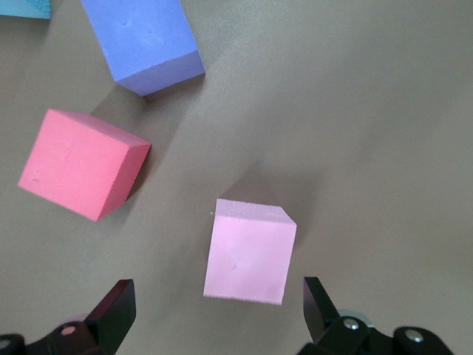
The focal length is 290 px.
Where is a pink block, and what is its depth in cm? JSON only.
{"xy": [253, 236], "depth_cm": 20.7}
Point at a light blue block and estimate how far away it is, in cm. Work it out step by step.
Location: (145, 36)
Opposite edges: (103, 51), (186, 20)
Apparent size = sqrt((186 - 103)^2 + (51 - 20)^2) = 89 px
Real size ≈ 5.8 cm
Depth = focal length * real size / apparent size = 290 * 5.8 / 89 = 18.9 cm
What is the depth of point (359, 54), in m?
0.247
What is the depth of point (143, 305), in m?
0.272
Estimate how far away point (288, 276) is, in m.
0.273
